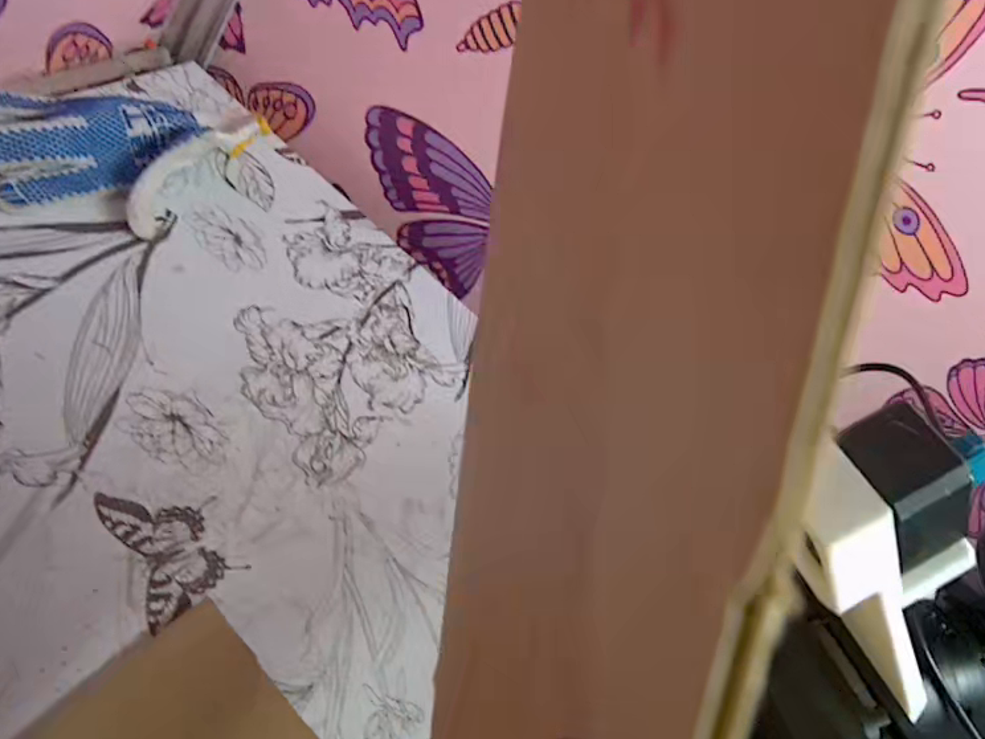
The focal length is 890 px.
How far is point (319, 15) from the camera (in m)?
0.790
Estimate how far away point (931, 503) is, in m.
0.233
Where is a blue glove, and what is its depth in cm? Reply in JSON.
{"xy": [53, 146], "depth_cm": 60.8}
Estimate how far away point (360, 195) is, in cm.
84.4
